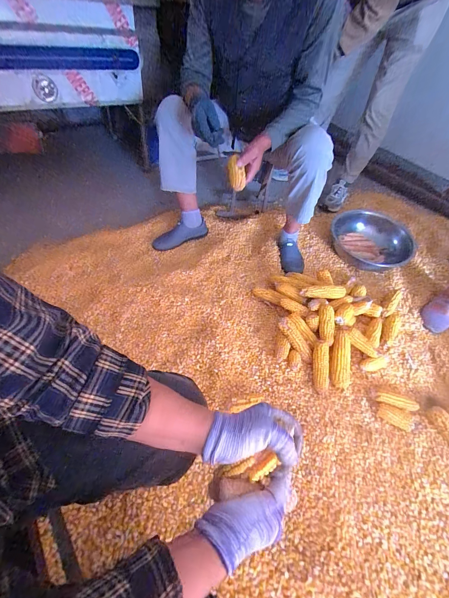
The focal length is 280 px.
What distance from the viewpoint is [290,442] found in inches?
12.12

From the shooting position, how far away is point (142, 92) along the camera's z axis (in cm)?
144.6

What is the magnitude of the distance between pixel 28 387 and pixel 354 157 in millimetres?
2089

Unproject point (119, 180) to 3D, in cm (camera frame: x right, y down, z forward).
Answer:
(-65.3, -74.0, 171.5)

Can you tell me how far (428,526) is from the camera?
60.7 centimetres

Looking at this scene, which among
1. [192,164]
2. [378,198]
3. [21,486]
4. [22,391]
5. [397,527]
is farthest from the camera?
[378,198]

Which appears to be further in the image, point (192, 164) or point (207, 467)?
point (192, 164)

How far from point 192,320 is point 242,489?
64.4 centimetres

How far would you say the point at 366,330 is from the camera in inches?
35.91

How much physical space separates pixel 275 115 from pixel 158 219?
771 mm

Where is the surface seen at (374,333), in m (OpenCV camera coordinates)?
(0.495, 0.112, 0.908)

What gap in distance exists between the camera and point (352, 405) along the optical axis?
783 mm

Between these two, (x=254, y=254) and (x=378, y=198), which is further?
(x=378, y=198)

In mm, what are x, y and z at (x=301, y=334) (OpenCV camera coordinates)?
(249, 114, 890)

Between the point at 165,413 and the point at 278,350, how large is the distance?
2.009 feet

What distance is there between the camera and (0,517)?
25.9 cm

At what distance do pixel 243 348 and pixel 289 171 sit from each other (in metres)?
0.70

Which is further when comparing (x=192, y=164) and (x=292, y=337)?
(x=192, y=164)

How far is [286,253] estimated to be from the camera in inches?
48.07

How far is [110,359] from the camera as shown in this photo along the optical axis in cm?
31.6

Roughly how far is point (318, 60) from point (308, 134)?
234 millimetres

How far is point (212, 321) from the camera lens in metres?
0.94

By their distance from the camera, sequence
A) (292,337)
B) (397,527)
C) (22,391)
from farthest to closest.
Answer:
(292,337) → (397,527) → (22,391)
